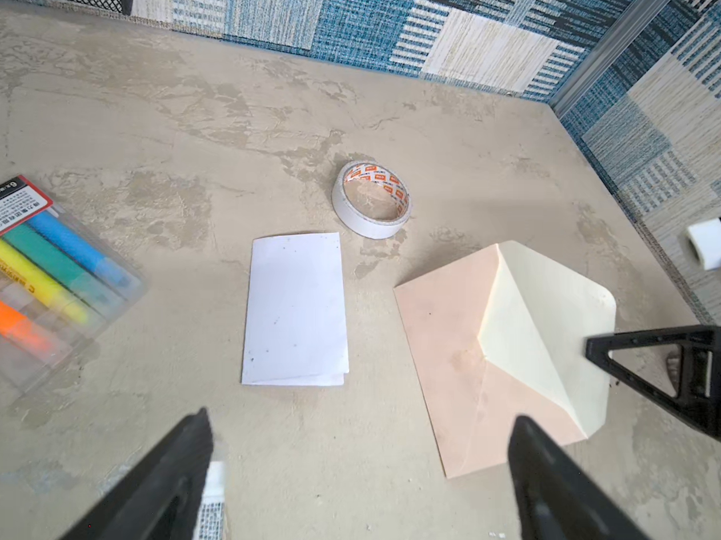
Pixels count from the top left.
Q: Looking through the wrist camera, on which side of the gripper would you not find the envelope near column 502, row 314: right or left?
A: left
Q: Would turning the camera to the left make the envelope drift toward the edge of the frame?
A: yes
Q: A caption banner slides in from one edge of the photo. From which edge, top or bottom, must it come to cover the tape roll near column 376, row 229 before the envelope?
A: top
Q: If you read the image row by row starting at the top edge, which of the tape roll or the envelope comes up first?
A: the tape roll
